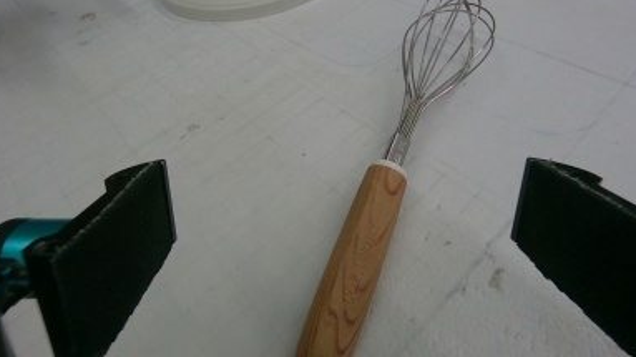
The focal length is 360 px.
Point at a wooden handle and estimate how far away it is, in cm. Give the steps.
Location: (354, 269)
Opposite edges: (331, 256), (378, 271)
Apparent size = √((378 - 331)² + (271 - 256)²) = 49 px
Actual size ≈ 2.1 cm
Depth = focal length · actual size / apparent size = 360 · 2.1 / 49 = 15.4 cm
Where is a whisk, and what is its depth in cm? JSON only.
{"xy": [449, 37], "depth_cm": 27.4}
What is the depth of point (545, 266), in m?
0.082
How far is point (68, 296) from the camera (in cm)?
5.6
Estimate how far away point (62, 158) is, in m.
0.249
